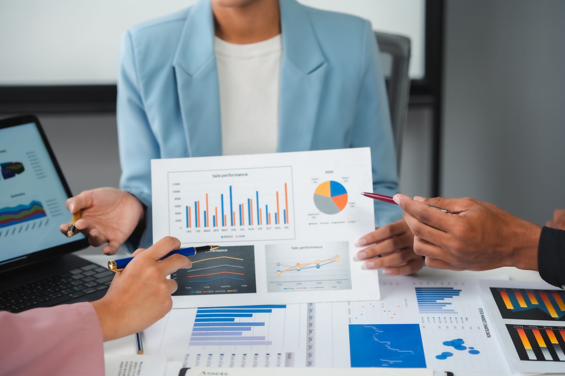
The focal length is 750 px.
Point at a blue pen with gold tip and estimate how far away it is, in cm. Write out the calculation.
Location: (181, 251)
Edge pixels: (108, 265), (219, 246)
Apparent span = sqrt((219 - 108)^2 + (265 - 246)^2) = 113 px
True span: about 14.5 cm
Distance from the camera = focal length * true span / apparent span = 750 * 14.5 / 113 = 96.2 cm
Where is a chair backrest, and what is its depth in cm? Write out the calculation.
Location: (396, 82)
Edge pixels: (392, 34), (399, 174)
Apparent span = sqrt((399 - 392)^2 + (174 - 34)^2) = 140 px
True span: about 29.7 cm
Distance from the camera = focal length * true span / apparent span = 750 * 29.7 / 140 = 159.1 cm
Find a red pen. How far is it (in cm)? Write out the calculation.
Location: (391, 201)
Edge pixels: (361, 194), (447, 209)
Apparent span = sqrt((447 - 361)^2 + (209 - 194)^2) = 87 px
True span: about 11.9 cm
Distance from the camera = focal length * true span / apparent span = 750 * 11.9 / 87 = 102.6 cm
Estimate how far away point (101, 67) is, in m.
1.932
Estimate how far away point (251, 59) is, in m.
1.338
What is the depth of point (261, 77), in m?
1.341
